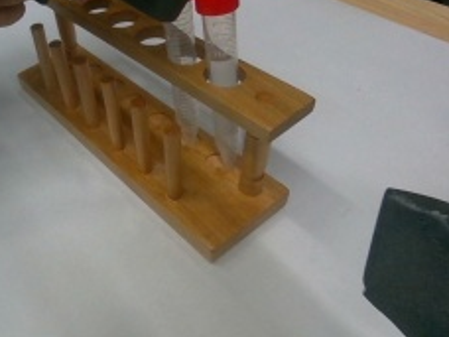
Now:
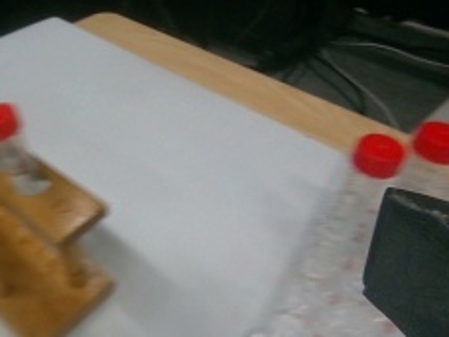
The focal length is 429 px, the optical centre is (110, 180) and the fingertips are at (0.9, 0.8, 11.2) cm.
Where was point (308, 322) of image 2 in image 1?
out of view
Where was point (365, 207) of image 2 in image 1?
out of view
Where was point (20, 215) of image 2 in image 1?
[218, 106]
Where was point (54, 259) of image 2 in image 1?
[220, 167]
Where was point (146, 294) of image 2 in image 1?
[321, 210]
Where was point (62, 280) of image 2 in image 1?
[233, 188]
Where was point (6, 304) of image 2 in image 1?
[178, 206]
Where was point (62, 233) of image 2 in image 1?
[271, 123]
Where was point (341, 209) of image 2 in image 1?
out of view
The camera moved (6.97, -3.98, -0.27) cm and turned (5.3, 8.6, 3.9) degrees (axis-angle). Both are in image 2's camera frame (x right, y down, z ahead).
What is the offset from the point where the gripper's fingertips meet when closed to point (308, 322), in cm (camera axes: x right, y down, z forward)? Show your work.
Match in image 1: out of view, so can't triangulate
Depth ≈ 19.6 cm
Right of the camera = (x − centre x) × depth / focal length = (308 − 110) × 19.6 / 429 = 9.0 cm
Down from the camera = (y − centre y) × depth / focal length = (322 − 180) × 19.6 / 429 = 6.5 cm
From the fingertips = (right, down, depth) − fingertips = (9.0, 6.5, 19.6) − (0.9, 0.8, 11.2) = (8.1, 5.7, 8.4) cm
Would closing now pinch that exact spot? no
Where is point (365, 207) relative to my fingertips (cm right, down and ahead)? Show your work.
Match in image 1: out of view, so can't triangulate
Depth ≈ 24.3 cm
Right of the camera = (x − centre x) × depth / focal length = (365 − 110) × 24.3 / 429 = 14.4 cm
Down from the camera = (y − centre y) × depth / focal length = (207 − 180) × 24.3 / 429 = 1.5 cm
From the fingertips = (right, down, depth) − fingertips = (14.4, 1.5, 24.3) − (0.9, 0.8, 11.2) = (13.5, 0.7, 13.1) cm
Would closing now pinch that exact spot? no
